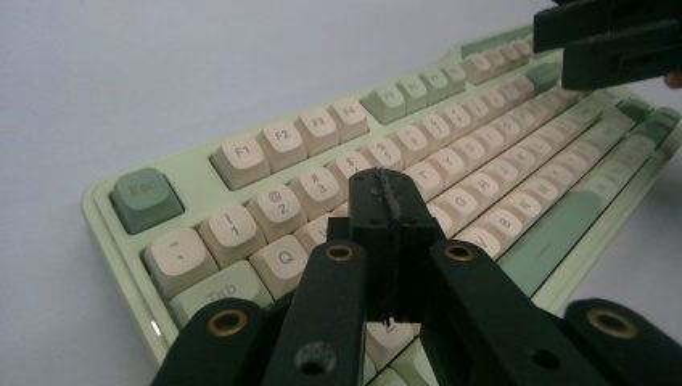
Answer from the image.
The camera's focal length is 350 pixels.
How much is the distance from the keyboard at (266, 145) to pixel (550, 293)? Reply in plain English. From the keyboard at (266, 145) to pixel (550, 293) it is 13.2cm.
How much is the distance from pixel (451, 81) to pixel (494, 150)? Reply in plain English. From pixel (451, 81) to pixel (494, 150) it is 5.1cm.
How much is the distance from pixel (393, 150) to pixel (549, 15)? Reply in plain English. From pixel (393, 150) to pixel (549, 15) it is 13.7cm.
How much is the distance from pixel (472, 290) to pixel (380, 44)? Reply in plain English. From pixel (472, 290) to pixel (380, 44) it is 27.4cm.
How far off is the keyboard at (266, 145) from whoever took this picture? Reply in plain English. In this image, the depth of the keyboard at (266, 145) is roughly 14.4cm.
